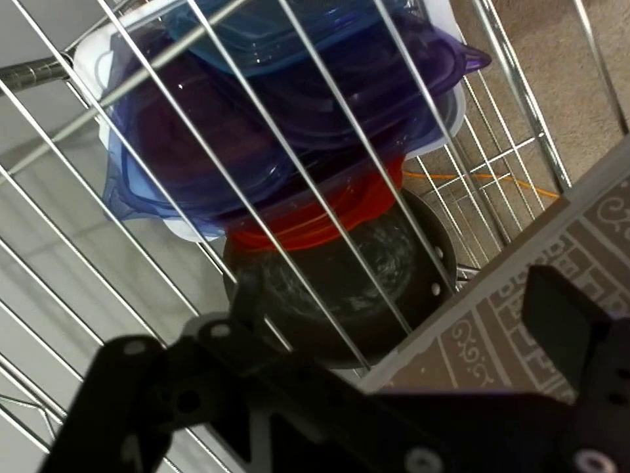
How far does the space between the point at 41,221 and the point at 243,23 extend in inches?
15.20

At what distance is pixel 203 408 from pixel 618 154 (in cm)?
16.9

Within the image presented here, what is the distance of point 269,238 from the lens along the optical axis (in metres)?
0.378

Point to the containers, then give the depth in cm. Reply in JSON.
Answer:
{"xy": [304, 112], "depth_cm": 30.2}

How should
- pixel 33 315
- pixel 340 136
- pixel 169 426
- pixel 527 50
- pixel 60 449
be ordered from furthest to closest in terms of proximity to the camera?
pixel 527 50, pixel 33 315, pixel 340 136, pixel 169 426, pixel 60 449

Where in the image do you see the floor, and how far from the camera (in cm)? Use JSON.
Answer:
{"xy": [546, 40], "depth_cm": 111.5}

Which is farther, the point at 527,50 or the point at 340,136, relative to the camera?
the point at 527,50

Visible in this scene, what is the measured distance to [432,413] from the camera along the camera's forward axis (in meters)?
0.092

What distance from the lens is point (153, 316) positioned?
0.636 metres

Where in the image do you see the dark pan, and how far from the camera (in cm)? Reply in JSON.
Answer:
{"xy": [337, 283], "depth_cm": 60.8}

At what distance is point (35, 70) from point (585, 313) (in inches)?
19.44

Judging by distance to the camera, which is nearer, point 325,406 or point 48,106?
point 325,406

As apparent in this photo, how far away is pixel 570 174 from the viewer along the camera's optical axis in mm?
1254

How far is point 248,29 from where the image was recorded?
0.319 meters

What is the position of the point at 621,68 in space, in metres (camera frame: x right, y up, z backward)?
(0.711, 0.389, -1.132)

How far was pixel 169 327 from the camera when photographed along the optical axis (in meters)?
0.649

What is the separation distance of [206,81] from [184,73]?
24 mm

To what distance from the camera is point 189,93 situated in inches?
15.26

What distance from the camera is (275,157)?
0.348 meters

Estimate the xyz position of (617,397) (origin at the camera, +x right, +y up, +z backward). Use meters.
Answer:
(0.055, -0.029, -0.088)
